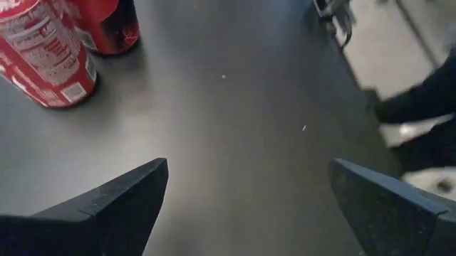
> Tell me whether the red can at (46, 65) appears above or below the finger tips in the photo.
In the photo, the red can at (46, 65) is above the finger tips.
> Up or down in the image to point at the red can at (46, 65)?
Head up to aim at the red can at (46, 65).
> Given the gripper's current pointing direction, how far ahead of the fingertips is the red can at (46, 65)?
8.0 cm ahead.
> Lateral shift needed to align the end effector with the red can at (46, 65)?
Roughly 14.7 cm left.
